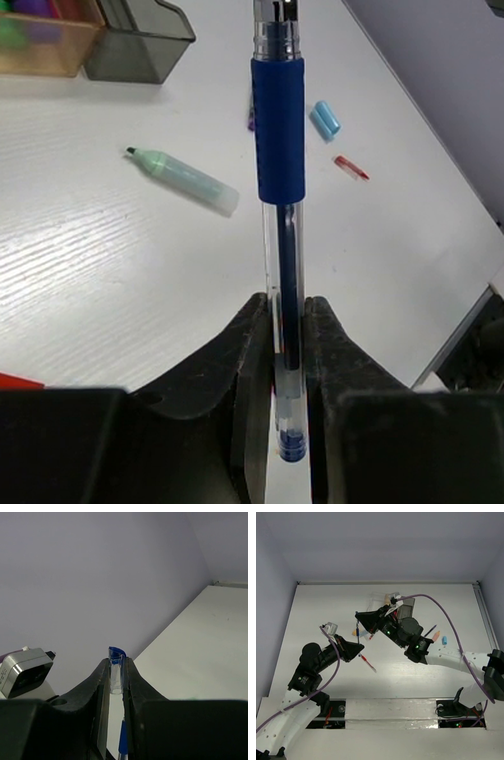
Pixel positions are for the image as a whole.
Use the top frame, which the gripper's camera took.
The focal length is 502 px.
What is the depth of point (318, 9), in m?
0.724
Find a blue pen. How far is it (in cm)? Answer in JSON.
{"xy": [279, 128], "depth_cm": 9.8}
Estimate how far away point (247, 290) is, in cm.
42.9
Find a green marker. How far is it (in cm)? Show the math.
Position in the image: (185, 179)
Edge pixels: (128, 149), (237, 205)
Size in pixels = √((237 - 128)² + (205 - 149)²) = 123 px
Real size ≈ 10.3 cm
Depth = focal length × real size / size in pixels = 502 × 10.3 / 123 = 42.0 cm
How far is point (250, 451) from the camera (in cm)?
7.5
